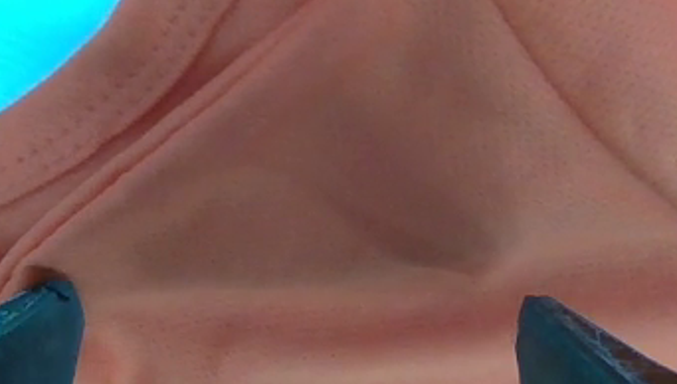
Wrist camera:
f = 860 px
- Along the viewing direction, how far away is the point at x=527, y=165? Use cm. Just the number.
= 14.4
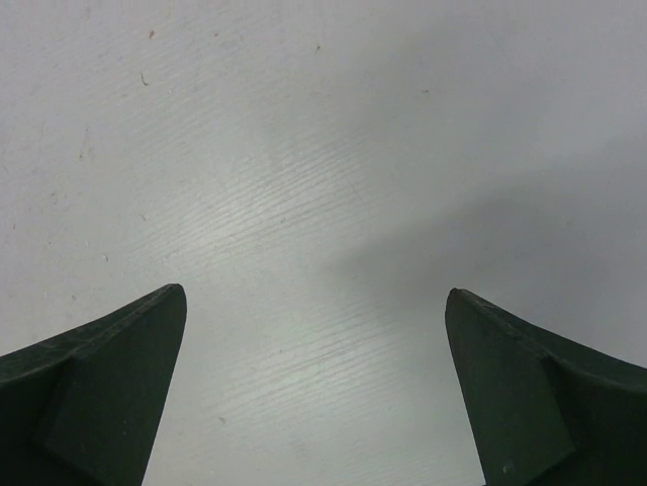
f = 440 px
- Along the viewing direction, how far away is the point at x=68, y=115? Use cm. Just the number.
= 28.0
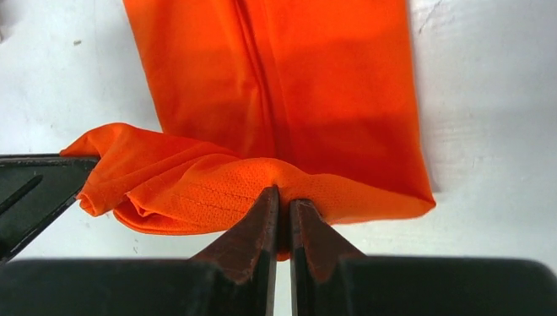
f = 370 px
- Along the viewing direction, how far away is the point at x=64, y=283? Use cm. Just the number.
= 3.2
